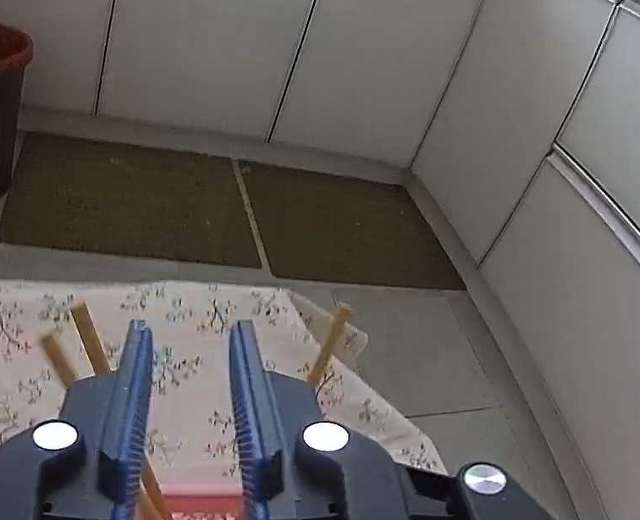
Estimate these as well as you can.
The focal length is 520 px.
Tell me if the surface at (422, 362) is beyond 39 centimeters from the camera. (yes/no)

Yes

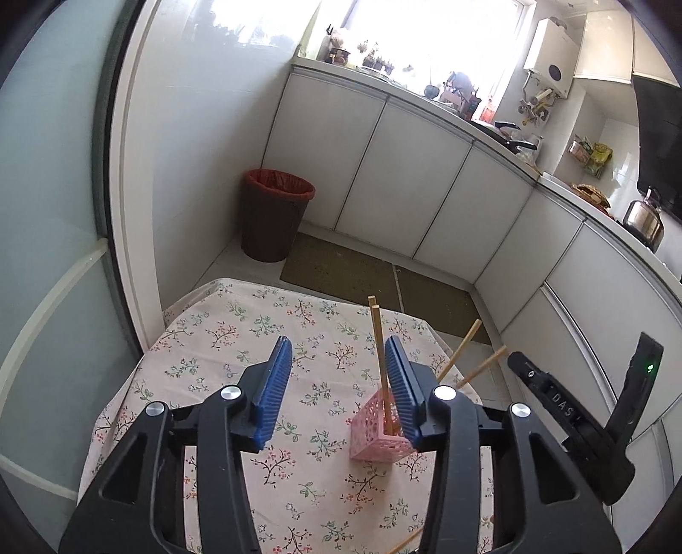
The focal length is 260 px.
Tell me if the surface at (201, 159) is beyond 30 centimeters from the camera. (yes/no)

Yes

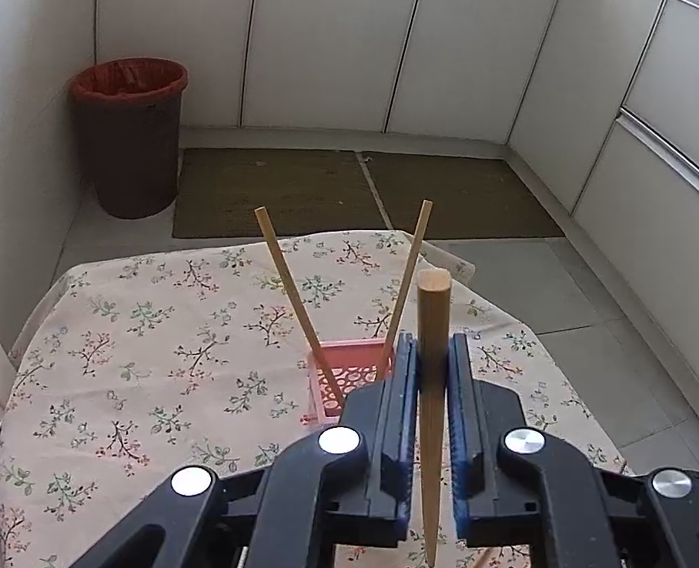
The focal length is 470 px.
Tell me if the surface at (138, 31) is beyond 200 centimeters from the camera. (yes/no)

No

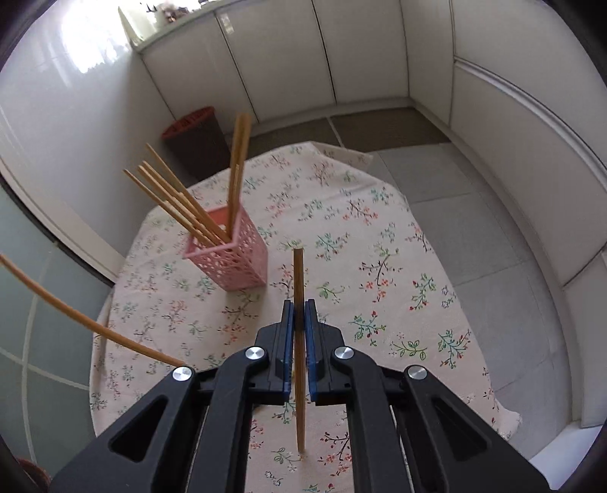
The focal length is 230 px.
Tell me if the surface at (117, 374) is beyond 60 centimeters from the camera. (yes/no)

No

